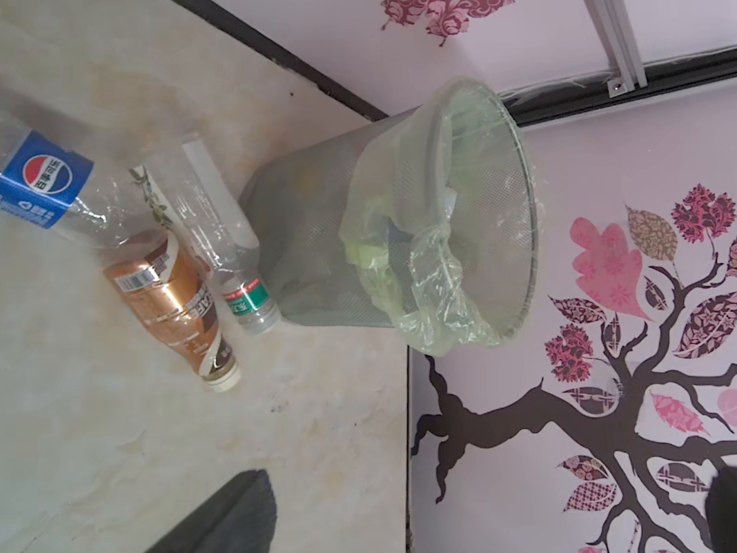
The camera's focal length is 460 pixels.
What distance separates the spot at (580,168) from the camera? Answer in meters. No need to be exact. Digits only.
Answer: 0.72
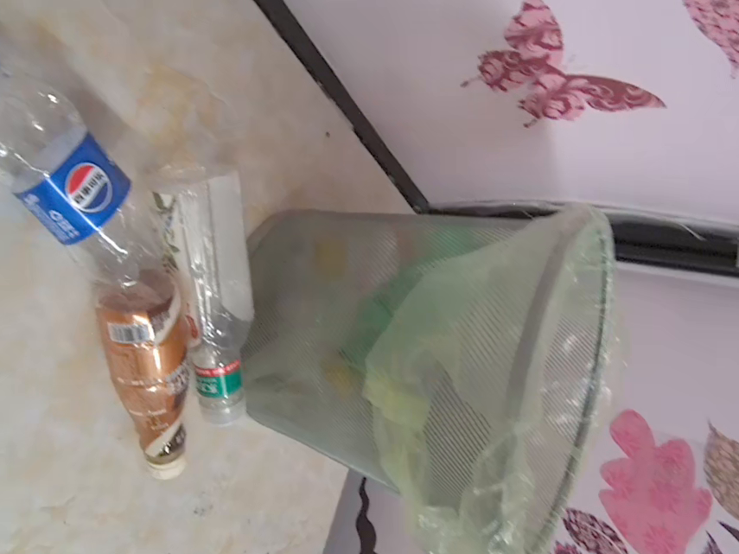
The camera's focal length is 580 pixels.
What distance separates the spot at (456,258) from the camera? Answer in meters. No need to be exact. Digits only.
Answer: 0.41
